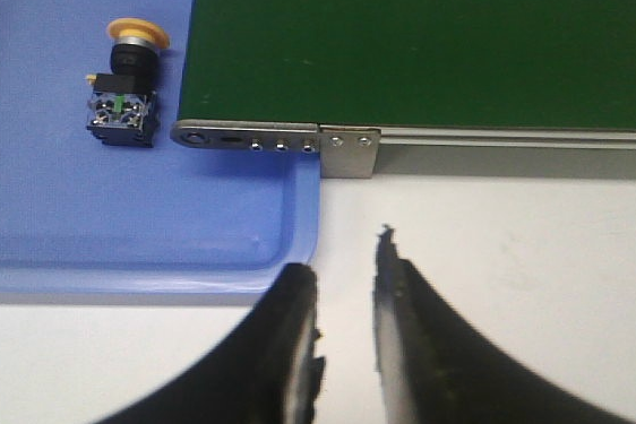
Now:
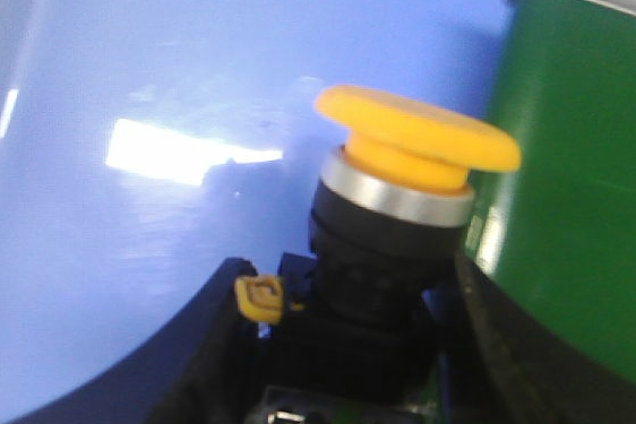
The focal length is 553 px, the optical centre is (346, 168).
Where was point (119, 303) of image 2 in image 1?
[39, 136]
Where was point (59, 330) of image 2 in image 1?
[5, 156]
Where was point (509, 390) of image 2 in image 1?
on the gripper
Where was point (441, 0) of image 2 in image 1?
out of view
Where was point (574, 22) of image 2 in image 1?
out of view
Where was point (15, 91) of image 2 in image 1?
out of view
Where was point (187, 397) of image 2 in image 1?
on the gripper
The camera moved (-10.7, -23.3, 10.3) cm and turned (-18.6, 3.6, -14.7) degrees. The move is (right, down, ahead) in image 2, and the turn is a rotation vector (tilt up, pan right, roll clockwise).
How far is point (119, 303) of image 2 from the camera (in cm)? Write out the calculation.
Same point in image 1: (39, 136)
Lens distortion: small
With the camera's turn undone = (39, 136) rotated by (18.6, -3.6, 14.7) degrees = (3, -155)
Parallax in y = -155 - 303 = -458 px
Pixels from centre = -155 - 168 = -323 px
Depth = (focal length * move down - pixels from centre * move ahead) / parallax = (553 * (-23.3) - (-323) * 10.3) / (-458) = (-12884.9 - (-3326.9)) / (-458) = -9558 / (-458) = 20.9 cm
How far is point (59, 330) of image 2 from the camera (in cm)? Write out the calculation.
Same point in image 1: (5, 156)
Lens distortion: small
With the camera's turn undone = (5, 156) rotated by (18.6, -3.6, 14.7) degrees = (-39, -141)
Parallax in y = -141 - 330 = -471 px
Pixels from centre = -141 - 168 = -309 px
Depth = (focal length * move down - pixels from centre * move ahead) / parallax = (553 * (-23.3) - (-309) * 10.3) / (-471) = (-12884.9 - (-3182.7)) / (-471) = -9702.2 / (-471) = 20.6 cm
